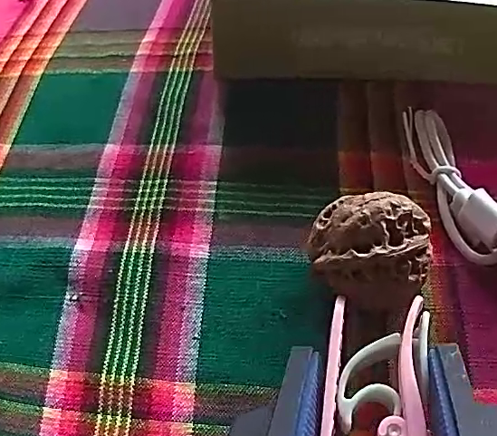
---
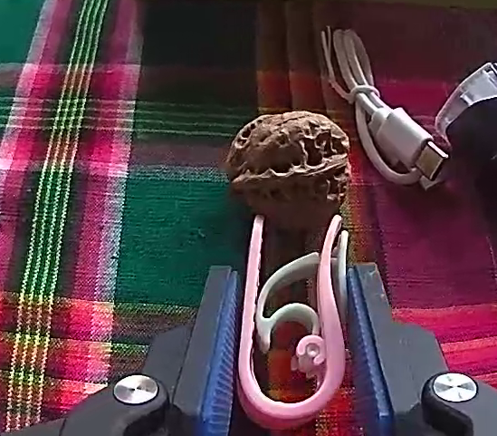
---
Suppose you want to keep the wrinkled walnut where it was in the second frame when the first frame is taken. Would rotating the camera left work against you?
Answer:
yes
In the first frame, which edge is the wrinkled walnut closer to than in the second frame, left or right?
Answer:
right
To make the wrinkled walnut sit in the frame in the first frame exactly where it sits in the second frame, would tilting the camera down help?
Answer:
yes
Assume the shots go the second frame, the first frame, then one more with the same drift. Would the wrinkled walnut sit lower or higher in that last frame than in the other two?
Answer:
lower
